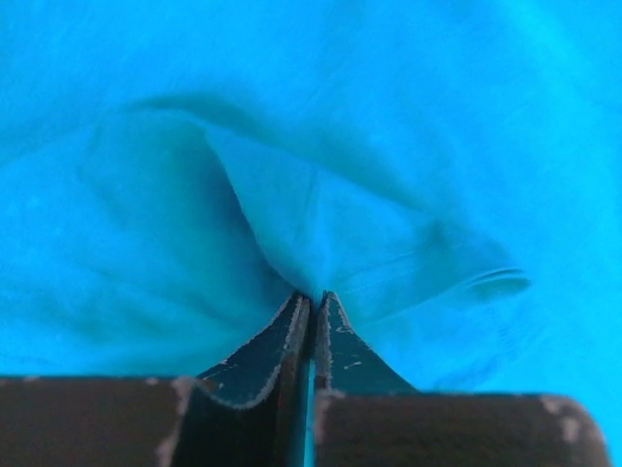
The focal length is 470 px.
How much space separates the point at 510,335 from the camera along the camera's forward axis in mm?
206

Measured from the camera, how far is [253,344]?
98 mm

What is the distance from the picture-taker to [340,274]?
0.579ft

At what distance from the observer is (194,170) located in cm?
15.6

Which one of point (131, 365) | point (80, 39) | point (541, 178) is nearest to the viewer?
point (80, 39)

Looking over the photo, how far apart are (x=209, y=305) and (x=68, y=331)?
0.149 ft

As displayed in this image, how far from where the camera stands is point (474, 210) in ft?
0.614

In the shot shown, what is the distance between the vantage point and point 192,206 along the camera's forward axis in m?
0.158

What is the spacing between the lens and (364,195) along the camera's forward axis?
173 millimetres

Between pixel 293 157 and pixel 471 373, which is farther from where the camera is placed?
pixel 471 373

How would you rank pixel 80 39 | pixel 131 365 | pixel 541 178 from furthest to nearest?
pixel 541 178 > pixel 131 365 > pixel 80 39

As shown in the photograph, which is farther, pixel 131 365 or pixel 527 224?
pixel 527 224

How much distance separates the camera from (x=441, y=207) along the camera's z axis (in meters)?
0.183

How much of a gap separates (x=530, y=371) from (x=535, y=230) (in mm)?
69

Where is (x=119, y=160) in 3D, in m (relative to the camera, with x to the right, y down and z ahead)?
(-0.060, -0.023, 0.149)

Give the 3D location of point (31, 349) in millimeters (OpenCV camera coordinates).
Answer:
(-90, 38, 154)

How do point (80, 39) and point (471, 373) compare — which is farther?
point (471, 373)

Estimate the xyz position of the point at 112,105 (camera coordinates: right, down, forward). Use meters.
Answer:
(-0.060, -0.039, 0.145)

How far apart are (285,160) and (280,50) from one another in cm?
3.6

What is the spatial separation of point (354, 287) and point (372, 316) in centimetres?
1.5

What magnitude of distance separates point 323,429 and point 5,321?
6.03 inches

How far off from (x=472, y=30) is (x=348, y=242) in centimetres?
9.1

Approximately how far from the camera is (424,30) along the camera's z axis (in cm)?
16.6
